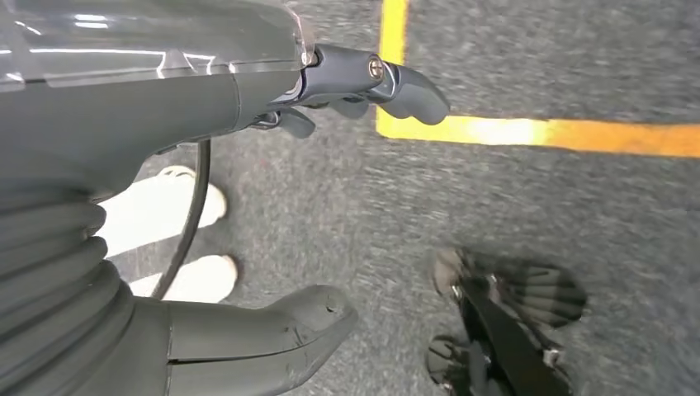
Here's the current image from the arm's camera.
What's the depth to point column 630, row 115? Report lengths in cm. Round it. Tell me briefly.
Around 25 cm.
Does point column 426, row 51 or point column 650, row 182 sit farther from the camera? Tell me briefly.
Point column 426, row 51 is further away.
How far away does point column 495, row 176 sit from the point where this was shot? Report lengths in cm. Round it. Tell me briefly.
It's about 30 cm away.
When you look at this picture and think about how far things are from the camera, which would you say is nearer, point column 536, row 255 or point column 554, row 17? Tell me briefly.
point column 554, row 17
Tell me the distance between point column 650, row 182 and point column 630, row 115. Report lengths in cm. Round it. Tell me briefly.
It's about 5 cm.
How far away does point column 591, row 208 sit from the point where this was shot? Report lengths in cm. Round it. Tell me briefly.
Point column 591, row 208 sits about 27 cm away.
